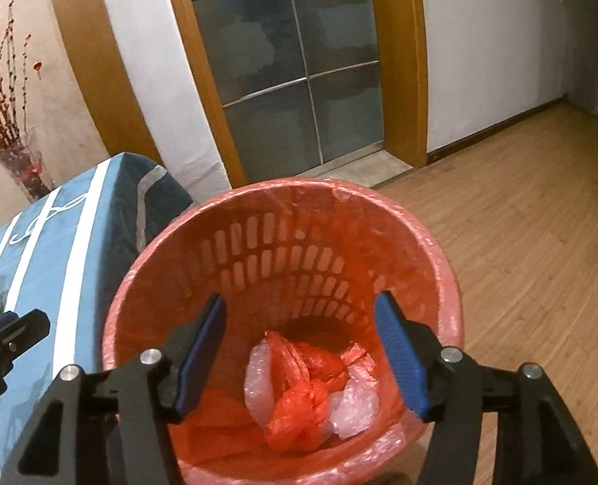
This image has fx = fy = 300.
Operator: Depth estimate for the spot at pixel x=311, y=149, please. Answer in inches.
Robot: I'd say 60.5 inches.
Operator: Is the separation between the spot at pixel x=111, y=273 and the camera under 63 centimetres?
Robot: yes
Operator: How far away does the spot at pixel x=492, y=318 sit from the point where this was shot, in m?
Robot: Around 0.864 metres.
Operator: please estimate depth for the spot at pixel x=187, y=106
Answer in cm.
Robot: The spot at pixel x=187, y=106 sits about 85.9 centimetres away.
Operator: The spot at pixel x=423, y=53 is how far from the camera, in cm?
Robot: 108.5 centimetres.
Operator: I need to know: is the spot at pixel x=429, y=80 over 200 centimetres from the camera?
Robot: no
